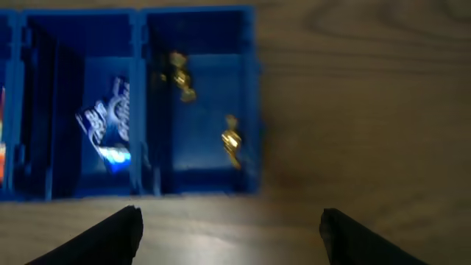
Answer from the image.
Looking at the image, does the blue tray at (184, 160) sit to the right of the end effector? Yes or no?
no

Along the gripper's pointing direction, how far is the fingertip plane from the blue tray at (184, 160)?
about 15.0 cm

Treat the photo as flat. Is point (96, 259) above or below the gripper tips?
below

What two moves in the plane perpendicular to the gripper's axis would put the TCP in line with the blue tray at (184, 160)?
5.9 cm left, 8.0 cm down

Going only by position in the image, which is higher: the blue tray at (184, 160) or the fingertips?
the blue tray at (184, 160)

